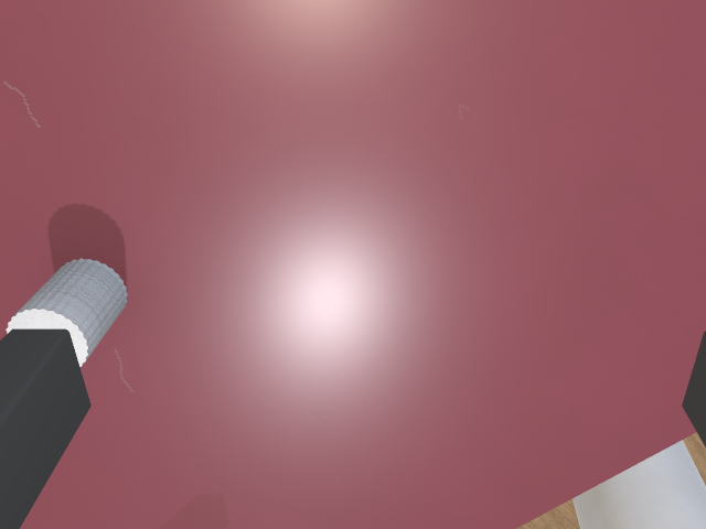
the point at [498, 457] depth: 0.21 m
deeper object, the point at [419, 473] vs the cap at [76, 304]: The point at [419, 473]
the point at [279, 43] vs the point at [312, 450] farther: The point at [312, 450]
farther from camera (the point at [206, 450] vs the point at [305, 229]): The point at [206, 450]
